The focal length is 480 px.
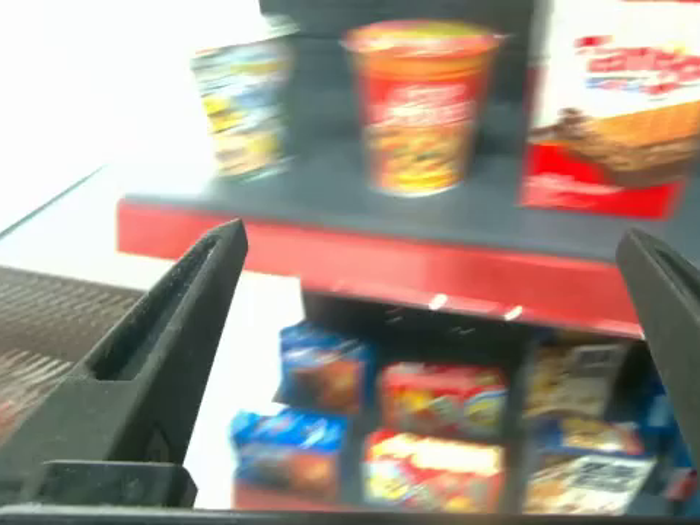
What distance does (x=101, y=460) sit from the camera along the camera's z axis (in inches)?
2.63

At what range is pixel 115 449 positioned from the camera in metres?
0.069

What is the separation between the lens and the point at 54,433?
71mm

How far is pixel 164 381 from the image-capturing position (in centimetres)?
8.4

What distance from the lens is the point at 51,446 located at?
0.069 meters

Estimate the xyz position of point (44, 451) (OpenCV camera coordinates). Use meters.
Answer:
(-0.042, 0.026, 0.068)

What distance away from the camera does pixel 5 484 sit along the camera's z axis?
65 millimetres

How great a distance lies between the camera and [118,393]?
77mm

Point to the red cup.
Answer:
[417,107]

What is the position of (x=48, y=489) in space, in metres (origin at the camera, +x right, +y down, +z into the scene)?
(-0.038, 0.029, 0.063)

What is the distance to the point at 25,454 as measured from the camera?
0.224 feet
